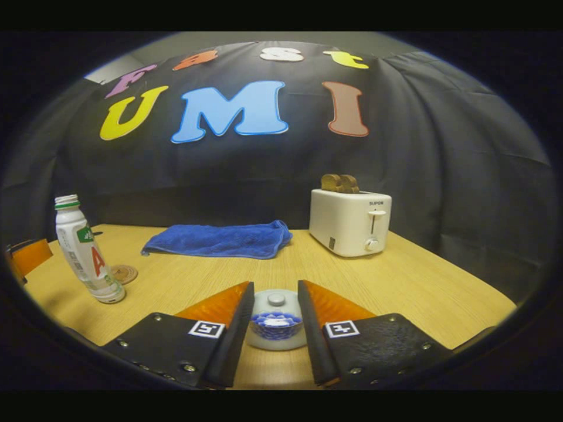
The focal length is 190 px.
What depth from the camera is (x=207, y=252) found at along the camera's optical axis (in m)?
0.367

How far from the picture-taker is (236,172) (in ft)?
1.679

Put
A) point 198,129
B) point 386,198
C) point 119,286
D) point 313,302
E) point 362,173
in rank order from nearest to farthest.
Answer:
point 313,302 → point 119,286 → point 386,198 → point 198,129 → point 362,173

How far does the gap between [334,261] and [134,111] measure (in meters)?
0.871

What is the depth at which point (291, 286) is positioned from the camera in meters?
0.266

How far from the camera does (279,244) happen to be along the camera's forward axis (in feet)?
1.306

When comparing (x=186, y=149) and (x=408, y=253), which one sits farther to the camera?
(x=186, y=149)

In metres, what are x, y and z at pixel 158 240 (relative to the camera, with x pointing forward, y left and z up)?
(0.363, 0.292, -0.077)

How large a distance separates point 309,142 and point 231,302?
1.702 feet

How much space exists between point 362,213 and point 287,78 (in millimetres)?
543

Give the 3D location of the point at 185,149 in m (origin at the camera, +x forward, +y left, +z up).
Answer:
(0.482, 0.291, 0.220)

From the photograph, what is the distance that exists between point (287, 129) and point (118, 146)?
2.062 ft

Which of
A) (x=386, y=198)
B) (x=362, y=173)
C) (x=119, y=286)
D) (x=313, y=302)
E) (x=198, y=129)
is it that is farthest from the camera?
(x=362, y=173)

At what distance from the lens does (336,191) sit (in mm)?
411

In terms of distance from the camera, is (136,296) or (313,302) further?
(136,296)

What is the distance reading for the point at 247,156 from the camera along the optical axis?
0.504 m

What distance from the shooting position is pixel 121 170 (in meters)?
0.473

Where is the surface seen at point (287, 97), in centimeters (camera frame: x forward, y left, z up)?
(47.8, -2.8, 40.5)

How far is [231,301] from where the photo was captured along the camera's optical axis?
10.3cm

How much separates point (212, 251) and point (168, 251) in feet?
0.360

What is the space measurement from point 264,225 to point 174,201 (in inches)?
12.27

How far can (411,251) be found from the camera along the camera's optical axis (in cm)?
36.2

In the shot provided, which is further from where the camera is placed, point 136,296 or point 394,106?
point 394,106
